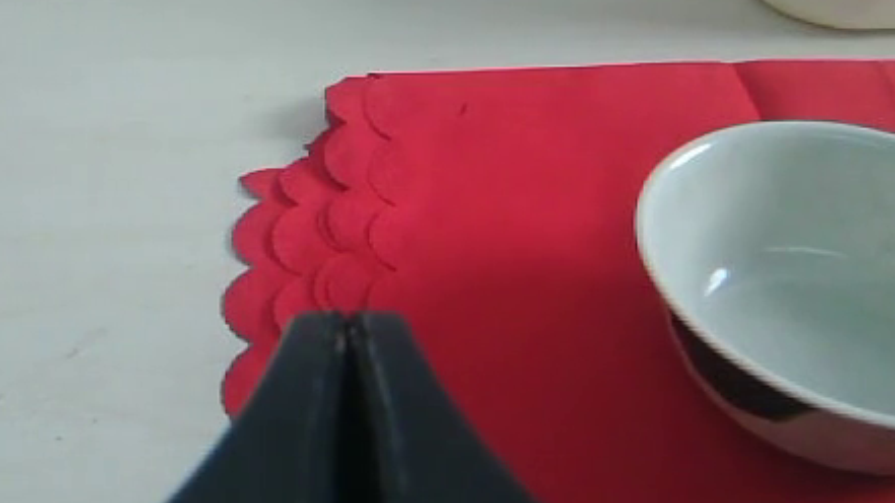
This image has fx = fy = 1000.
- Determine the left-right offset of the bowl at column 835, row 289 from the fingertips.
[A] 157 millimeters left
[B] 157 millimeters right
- B
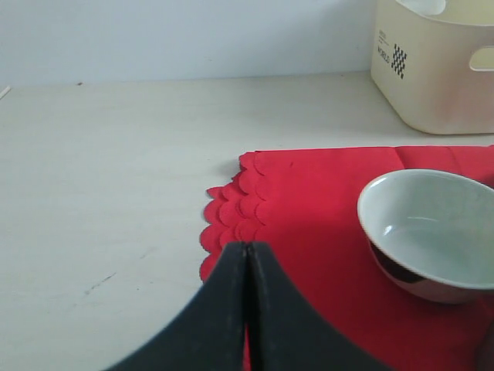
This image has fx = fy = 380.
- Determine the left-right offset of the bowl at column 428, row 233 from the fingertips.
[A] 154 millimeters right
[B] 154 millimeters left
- A
